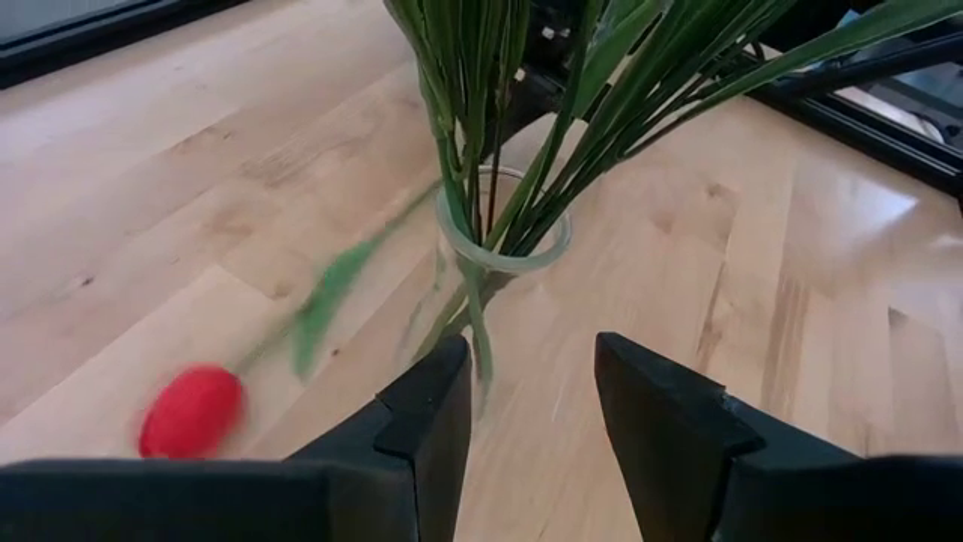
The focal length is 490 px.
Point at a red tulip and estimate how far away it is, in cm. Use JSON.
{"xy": [196, 411], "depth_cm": 22.6}
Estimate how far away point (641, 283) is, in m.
0.358
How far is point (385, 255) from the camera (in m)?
0.319
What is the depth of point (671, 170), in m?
0.456
